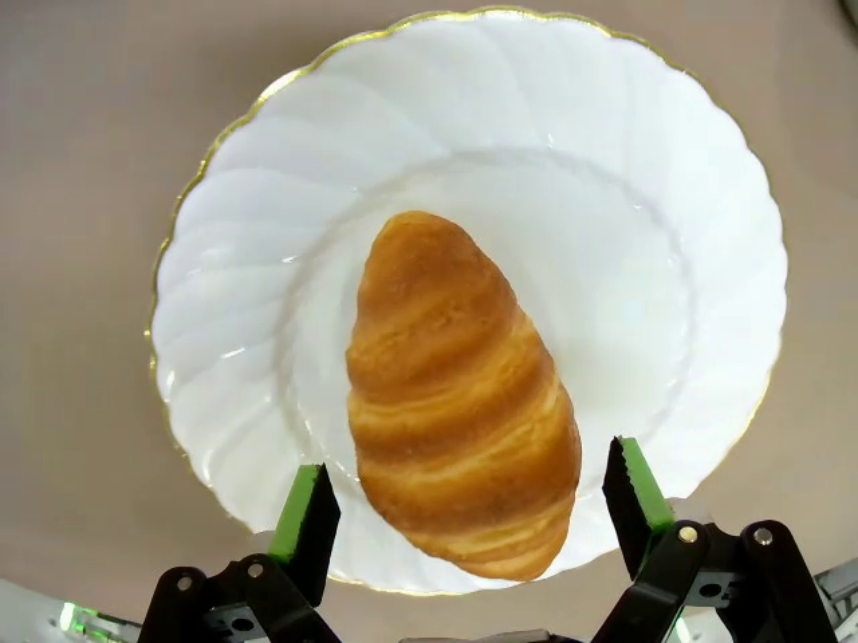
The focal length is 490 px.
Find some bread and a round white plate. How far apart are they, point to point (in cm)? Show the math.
Bread: pixel (463, 421), depth ≈ 12.2 cm
Round white plate: pixel (582, 157), depth ≈ 12.5 cm
Difference across the image ≈ 7.9 cm
Depth difference = 12.5 - 12.2 = 0.3 cm
Distance = √(difference across the image² + depth difference²) = √(7.9² + 0.3²) = 7.9 cm
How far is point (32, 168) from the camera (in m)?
0.113
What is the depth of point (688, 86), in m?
0.112
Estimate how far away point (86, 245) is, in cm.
12.9
